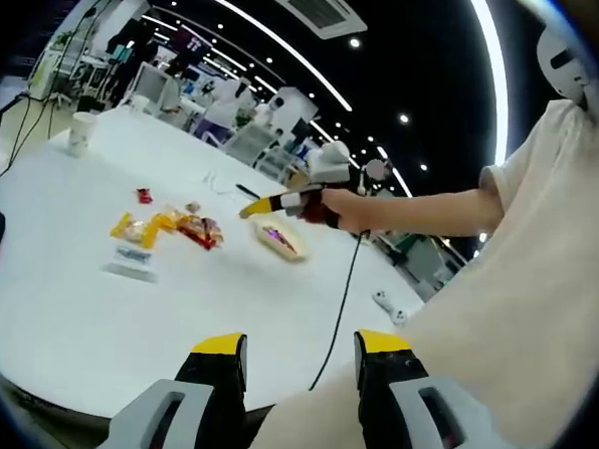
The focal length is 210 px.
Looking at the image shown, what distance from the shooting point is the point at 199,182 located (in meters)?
0.584

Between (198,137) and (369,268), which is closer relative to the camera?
(369,268)

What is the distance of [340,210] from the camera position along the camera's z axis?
0.357 m

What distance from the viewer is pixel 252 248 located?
19.34 inches

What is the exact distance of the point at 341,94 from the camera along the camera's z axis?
3.695 meters

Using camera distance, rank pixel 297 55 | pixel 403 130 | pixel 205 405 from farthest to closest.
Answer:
pixel 403 130
pixel 297 55
pixel 205 405

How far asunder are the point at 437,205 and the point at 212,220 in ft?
1.440

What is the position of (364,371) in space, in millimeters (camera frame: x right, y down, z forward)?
(27, 60, 69)

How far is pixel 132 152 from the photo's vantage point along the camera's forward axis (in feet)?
1.403

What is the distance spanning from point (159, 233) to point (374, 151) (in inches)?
214.19

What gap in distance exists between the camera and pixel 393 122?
3705 millimetres

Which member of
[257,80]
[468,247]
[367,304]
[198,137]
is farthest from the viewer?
[257,80]

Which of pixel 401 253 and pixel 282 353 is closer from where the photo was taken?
pixel 282 353

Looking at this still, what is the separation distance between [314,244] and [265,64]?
5583mm

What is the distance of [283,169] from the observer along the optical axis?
338.8 centimetres

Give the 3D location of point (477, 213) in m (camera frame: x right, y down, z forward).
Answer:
(0.319, -0.025, 0.282)

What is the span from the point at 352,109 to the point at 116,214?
4792 mm

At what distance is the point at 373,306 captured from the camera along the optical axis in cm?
70.6

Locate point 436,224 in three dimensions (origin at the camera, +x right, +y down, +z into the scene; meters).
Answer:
(0.233, -0.003, 0.308)

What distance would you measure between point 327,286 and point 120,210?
546 mm

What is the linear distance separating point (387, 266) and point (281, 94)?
16.659 ft

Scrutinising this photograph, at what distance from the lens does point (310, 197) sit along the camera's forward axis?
0.363 m

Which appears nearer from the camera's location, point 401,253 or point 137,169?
point 137,169
